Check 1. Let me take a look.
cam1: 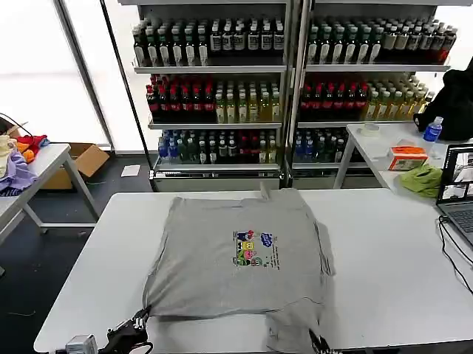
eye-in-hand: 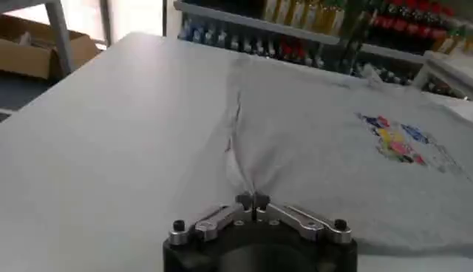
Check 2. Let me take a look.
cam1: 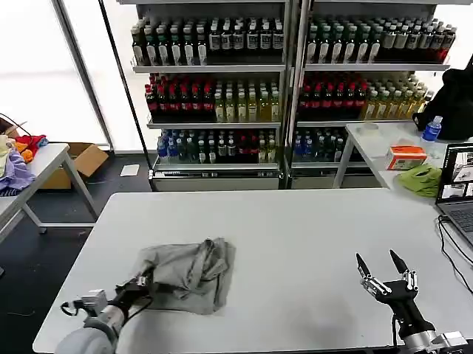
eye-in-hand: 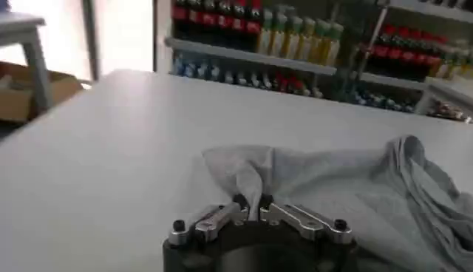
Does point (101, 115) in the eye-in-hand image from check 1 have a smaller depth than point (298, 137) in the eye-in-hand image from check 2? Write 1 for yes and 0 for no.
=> 1
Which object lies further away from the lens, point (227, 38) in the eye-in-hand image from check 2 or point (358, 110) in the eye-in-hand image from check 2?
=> point (227, 38) in the eye-in-hand image from check 2
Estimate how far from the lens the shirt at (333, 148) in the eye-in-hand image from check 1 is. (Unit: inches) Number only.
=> 15.1
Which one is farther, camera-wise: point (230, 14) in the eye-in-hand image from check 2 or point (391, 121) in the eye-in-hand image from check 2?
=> point (230, 14) in the eye-in-hand image from check 2
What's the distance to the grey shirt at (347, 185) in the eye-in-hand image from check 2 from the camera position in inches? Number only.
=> 10.3
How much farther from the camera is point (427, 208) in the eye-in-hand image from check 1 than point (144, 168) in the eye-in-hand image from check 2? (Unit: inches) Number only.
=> 2.1
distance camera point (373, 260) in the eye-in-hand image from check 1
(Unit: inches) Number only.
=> 9.6
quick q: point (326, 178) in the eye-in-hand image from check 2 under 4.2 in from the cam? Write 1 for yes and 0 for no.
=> 0
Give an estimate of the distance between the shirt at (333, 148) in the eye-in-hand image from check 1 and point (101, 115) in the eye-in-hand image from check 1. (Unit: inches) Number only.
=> 13.6
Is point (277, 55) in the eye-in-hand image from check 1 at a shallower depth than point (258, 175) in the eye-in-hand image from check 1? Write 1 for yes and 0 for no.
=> 0
